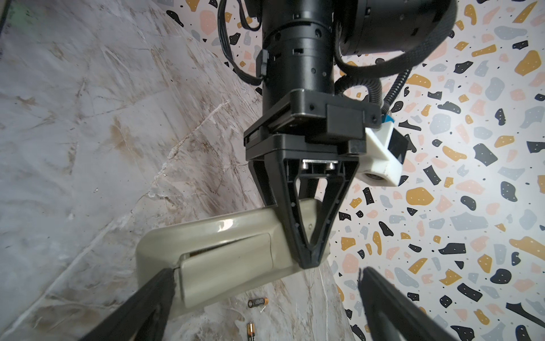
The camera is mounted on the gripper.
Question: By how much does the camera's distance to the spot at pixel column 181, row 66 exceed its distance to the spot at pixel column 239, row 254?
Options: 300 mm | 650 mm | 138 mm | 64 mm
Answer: 300 mm

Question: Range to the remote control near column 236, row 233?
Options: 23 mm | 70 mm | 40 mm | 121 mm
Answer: 121 mm

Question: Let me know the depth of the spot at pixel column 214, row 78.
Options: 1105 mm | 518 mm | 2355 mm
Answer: 518 mm

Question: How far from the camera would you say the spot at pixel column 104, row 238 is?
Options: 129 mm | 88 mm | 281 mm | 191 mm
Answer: 191 mm

